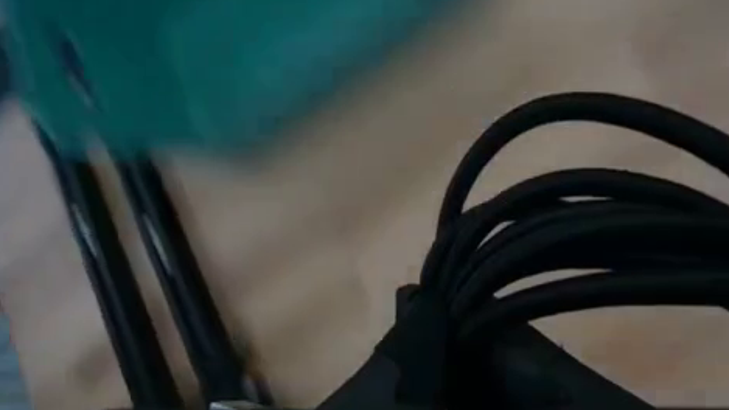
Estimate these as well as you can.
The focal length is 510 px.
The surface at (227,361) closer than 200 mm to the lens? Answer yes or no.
no
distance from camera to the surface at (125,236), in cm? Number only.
40.7
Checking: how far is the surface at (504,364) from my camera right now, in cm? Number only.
7.0
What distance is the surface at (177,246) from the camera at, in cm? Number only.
37.6
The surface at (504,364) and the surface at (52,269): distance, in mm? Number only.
454
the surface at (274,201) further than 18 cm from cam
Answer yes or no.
yes
